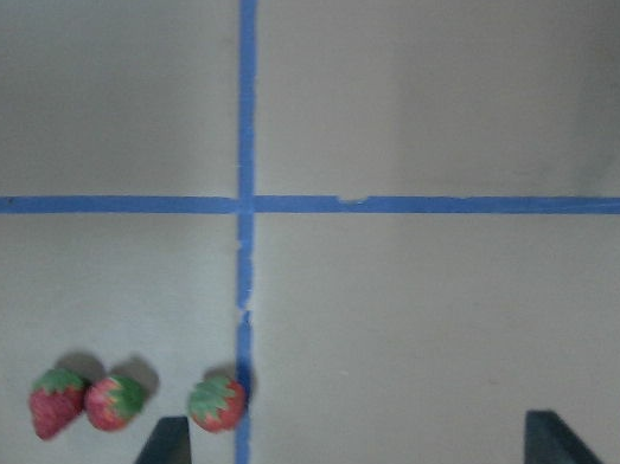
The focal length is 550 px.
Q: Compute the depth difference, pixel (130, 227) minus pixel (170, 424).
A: 18.0 centimetres
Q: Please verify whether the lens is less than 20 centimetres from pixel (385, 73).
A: No
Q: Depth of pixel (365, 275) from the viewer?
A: 32.5 centimetres
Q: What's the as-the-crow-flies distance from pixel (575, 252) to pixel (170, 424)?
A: 26.6 centimetres
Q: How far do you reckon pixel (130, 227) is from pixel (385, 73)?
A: 17.1 centimetres
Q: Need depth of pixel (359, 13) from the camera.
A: 30.3 centimetres
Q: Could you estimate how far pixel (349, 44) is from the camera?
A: 30.5 centimetres
